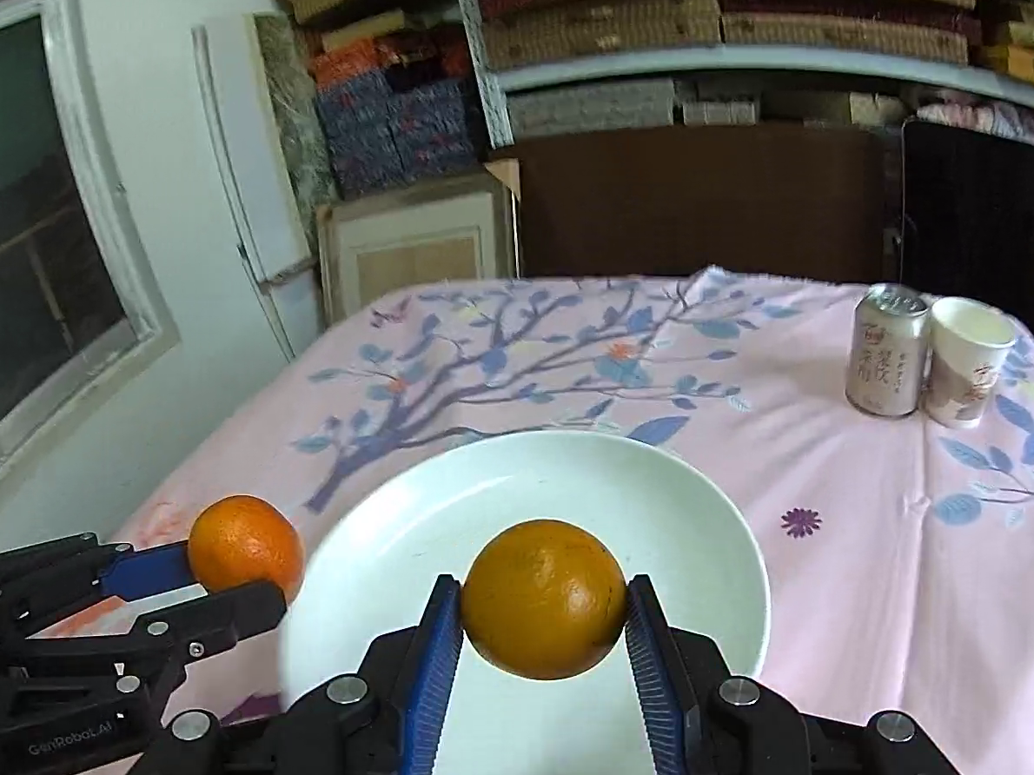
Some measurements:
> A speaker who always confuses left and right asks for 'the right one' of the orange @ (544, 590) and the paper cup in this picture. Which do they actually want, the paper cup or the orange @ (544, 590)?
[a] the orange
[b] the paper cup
a
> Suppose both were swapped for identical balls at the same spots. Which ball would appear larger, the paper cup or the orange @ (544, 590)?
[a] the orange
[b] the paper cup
a
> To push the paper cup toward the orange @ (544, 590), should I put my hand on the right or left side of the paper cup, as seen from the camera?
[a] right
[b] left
a
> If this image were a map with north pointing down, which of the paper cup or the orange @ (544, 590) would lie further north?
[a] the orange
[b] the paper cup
a
